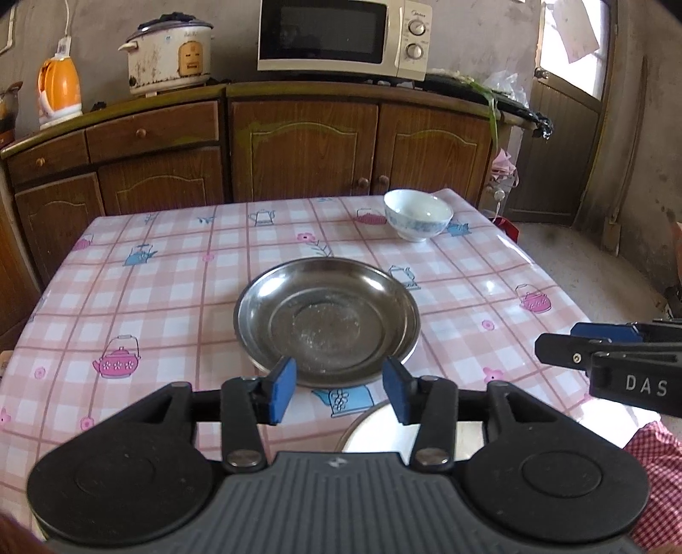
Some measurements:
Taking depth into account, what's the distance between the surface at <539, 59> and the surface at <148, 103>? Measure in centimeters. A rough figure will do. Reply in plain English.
The segment joining the surface at <539, 59> and the surface at <148, 103> has a length of 175 cm.

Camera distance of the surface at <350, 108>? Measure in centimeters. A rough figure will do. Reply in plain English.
The camera sees the surface at <350, 108> at a depth of 69 cm.

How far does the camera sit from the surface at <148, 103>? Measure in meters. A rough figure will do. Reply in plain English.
The camera sees the surface at <148, 103> at a depth of 0.57 m.

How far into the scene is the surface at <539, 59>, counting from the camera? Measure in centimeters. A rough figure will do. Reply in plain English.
The range from the camera to the surface at <539, 59> is 105 cm.

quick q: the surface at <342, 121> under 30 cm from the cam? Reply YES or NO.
NO.

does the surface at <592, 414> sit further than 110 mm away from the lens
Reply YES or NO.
YES.

